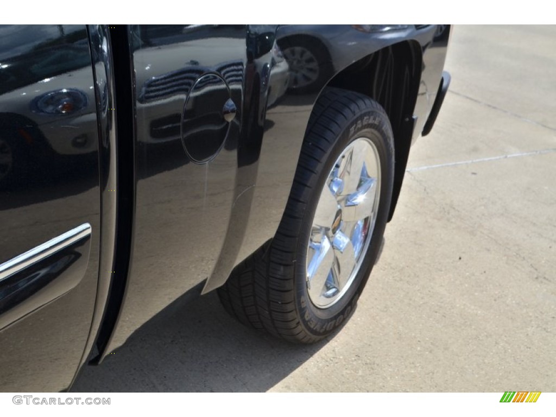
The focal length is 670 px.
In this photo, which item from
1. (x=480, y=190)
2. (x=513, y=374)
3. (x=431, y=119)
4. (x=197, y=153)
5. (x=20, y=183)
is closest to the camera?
(x=20, y=183)

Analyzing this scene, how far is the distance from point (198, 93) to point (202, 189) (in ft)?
0.76

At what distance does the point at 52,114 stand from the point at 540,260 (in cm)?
260

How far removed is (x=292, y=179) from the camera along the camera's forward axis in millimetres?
1881

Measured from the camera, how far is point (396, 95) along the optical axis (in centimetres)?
252

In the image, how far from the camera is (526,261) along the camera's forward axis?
124 inches

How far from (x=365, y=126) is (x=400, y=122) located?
46 cm

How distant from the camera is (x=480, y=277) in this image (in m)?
2.99

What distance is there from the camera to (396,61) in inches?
96.0

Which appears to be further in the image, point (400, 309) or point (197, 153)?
point (400, 309)

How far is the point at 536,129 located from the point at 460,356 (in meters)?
3.05

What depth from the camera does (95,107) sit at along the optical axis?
49.4 inches

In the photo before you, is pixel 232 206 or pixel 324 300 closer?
pixel 232 206

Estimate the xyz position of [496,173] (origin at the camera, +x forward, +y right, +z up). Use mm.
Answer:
(4098, 1338, 215)

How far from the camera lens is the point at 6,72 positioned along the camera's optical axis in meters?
1.11

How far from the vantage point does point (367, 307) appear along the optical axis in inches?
108

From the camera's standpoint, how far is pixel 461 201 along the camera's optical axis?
3.69 m

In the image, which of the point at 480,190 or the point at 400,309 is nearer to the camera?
the point at 400,309

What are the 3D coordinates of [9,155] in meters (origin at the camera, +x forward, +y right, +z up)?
(1.14, -0.46, 0.09)

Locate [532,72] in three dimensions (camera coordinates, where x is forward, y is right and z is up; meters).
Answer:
(6.71, 2.56, 1.37)

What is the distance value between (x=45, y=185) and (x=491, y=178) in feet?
10.8

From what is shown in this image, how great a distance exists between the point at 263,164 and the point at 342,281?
3.00 feet

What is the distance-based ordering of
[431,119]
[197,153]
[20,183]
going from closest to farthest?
1. [20,183]
2. [197,153]
3. [431,119]
